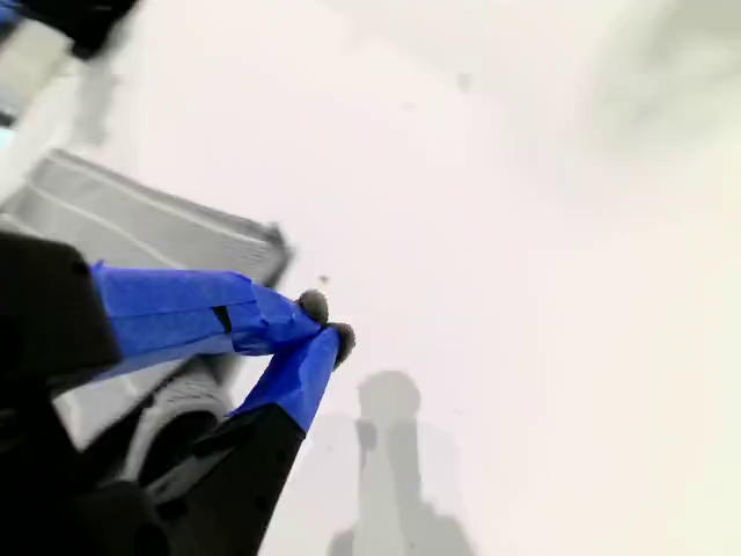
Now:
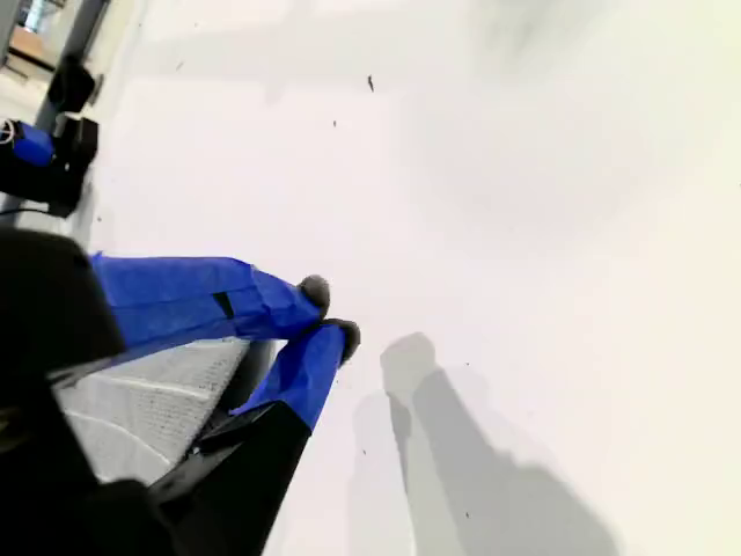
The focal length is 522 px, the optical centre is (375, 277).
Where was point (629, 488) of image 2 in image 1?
out of view
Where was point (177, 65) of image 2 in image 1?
out of view
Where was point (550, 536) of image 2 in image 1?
out of view
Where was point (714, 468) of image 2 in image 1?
out of view
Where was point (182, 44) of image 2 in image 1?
out of view
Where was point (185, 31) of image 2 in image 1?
out of view
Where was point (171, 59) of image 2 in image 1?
out of view
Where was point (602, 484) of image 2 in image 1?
out of view
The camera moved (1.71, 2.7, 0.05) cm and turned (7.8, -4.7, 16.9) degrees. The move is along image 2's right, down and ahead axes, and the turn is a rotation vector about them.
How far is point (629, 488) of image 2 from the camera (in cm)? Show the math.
Same point in image 1: out of view, so can't triangulate
Estimated depth: about 10.5 cm
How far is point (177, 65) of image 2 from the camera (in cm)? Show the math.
Same point in image 1: out of view, so can't triangulate
Estimated depth: about 38.1 cm
